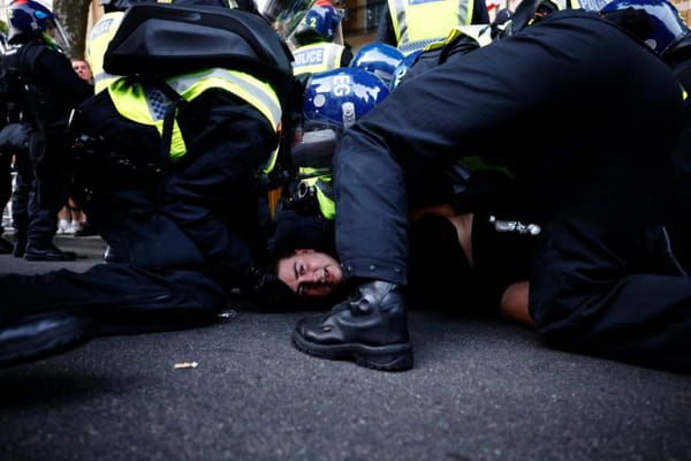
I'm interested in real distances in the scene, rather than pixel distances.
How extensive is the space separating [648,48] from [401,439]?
999 mm

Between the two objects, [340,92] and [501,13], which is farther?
[501,13]

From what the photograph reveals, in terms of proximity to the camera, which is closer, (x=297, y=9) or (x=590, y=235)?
(x=590, y=235)

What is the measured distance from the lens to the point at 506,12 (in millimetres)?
3188

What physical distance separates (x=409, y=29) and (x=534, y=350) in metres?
1.85

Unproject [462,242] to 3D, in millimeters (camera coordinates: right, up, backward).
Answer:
(381, -39, -1472)

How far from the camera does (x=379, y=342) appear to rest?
3.04ft

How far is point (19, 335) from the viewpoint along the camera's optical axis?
2.27ft

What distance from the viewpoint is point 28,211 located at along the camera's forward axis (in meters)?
3.19

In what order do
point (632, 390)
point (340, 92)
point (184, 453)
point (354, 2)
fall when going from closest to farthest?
1. point (184, 453)
2. point (632, 390)
3. point (340, 92)
4. point (354, 2)

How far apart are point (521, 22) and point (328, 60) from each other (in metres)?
1.54

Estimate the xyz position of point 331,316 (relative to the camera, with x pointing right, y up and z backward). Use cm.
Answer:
(-3, -19, -101)

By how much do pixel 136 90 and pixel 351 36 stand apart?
24.0 feet

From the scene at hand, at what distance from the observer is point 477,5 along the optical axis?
2326 mm

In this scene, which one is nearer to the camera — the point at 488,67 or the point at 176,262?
the point at 488,67

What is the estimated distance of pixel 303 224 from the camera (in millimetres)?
1679

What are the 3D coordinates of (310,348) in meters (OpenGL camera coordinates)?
(-0.08, -0.26, -1.01)

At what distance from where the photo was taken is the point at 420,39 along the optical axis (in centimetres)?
235

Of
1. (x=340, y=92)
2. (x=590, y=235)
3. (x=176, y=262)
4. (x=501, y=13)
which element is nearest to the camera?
(x=590, y=235)

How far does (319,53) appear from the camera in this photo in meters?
2.54

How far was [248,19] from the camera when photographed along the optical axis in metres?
1.34

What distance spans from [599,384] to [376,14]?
311 inches

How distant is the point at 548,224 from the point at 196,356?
0.87 metres
